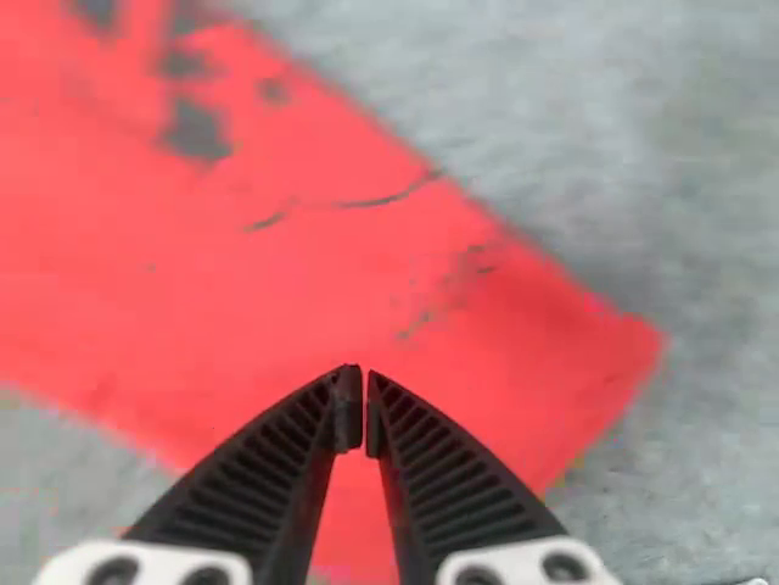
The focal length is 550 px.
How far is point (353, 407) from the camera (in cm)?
12.0
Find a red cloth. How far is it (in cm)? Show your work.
Pixel: (183, 285)
Edges: (180, 468), (364, 116)
Size in pixels = √((364 - 180)² + (468 - 116)²) = 397 px
True size ≈ 14.6 cm
Depth = focal length × true size / size in pixels = 550 × 14.6 / 397 = 20.2 cm
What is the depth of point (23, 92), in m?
0.16
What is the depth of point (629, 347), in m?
0.21
